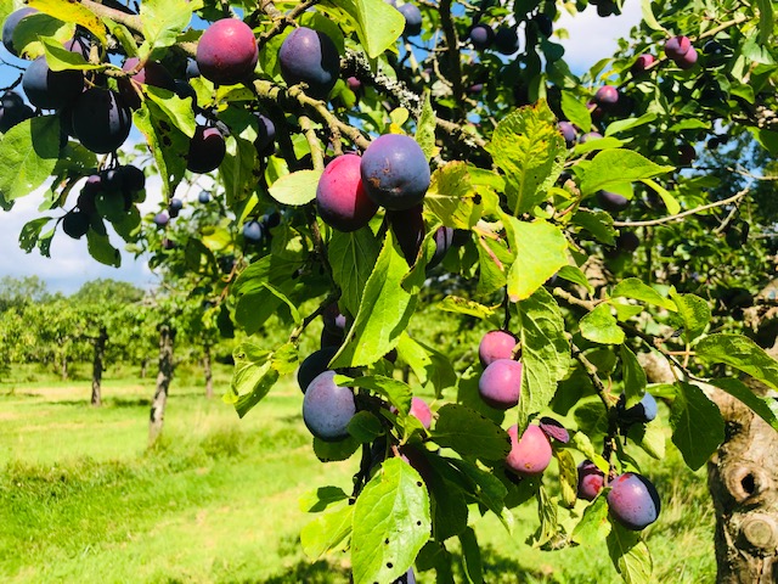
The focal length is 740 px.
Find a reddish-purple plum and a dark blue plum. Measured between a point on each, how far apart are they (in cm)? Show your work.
Reddish-purple plum: at (344, 195), depth: about 43.8 cm
Dark blue plum: at (395, 172), depth: about 40.8 cm
Gap across the image: about 3.1 cm
Depth gap = 43.8 - 40.8 = 3.0 cm
Total distance = sqrt(gap across the image^2 + depth gap^2) = sqrt(3.1^2 + 3.0^2) = 4.3 cm
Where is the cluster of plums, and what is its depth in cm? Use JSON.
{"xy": [105, 198], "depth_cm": 71.3}
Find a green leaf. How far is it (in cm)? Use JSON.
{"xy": [540, 352], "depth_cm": 47.3}
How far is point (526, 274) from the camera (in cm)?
40.2
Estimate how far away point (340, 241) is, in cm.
48.2
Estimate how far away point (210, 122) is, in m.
0.634
